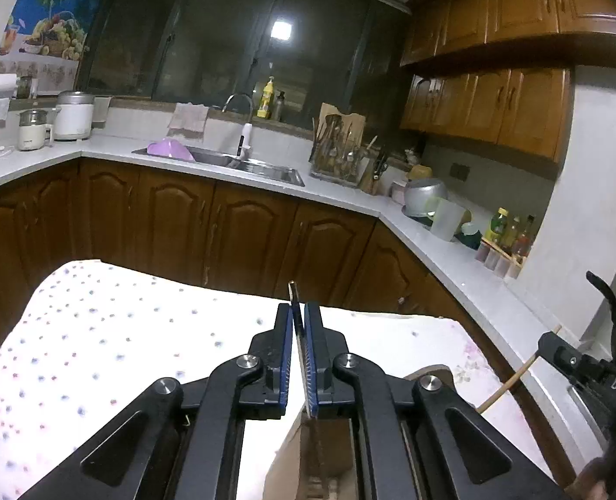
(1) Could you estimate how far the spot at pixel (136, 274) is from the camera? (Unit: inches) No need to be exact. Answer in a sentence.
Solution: In this image, the depth of the spot at pixel (136, 274) is roughly 15 inches.
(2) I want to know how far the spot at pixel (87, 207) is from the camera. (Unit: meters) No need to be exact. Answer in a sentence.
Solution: The spot at pixel (87, 207) has a depth from the camera of 0.94 meters.
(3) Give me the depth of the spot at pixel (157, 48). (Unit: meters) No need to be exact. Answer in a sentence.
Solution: Measured from the camera, the spot at pixel (157, 48) is 1.21 meters away.
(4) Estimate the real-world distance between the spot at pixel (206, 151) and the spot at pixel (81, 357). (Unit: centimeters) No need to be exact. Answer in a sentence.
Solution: The real-world distance between the spot at pixel (206, 151) and the spot at pixel (81, 357) is approximately 140 centimeters.
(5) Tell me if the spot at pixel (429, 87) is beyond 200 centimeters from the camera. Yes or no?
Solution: No.
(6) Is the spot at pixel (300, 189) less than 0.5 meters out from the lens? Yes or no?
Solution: No.
